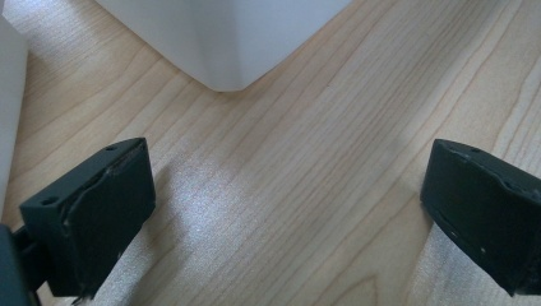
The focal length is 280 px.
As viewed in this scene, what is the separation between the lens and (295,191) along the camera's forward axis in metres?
0.10

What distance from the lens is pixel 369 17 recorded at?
132 mm

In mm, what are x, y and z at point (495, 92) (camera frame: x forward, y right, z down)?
(116, 95, -26)

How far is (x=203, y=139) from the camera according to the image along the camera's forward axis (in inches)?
4.18

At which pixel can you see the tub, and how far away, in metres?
(223, 58), 0.078 metres

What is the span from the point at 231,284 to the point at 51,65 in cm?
11.8

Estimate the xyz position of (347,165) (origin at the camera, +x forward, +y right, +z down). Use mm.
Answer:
(103, 29, 4)

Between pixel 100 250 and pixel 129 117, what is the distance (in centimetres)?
6.0

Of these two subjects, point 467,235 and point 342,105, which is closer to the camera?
point 467,235

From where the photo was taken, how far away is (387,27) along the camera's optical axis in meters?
0.13

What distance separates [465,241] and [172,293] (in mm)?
85

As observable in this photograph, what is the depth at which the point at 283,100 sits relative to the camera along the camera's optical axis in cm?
11.3

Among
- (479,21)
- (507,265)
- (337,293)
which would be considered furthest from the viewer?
(479,21)

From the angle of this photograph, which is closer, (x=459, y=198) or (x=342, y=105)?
(x=459, y=198)

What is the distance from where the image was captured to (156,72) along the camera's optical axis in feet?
0.39

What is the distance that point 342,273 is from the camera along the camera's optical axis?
89 mm

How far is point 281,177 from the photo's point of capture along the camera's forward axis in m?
0.10

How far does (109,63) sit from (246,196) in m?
0.09
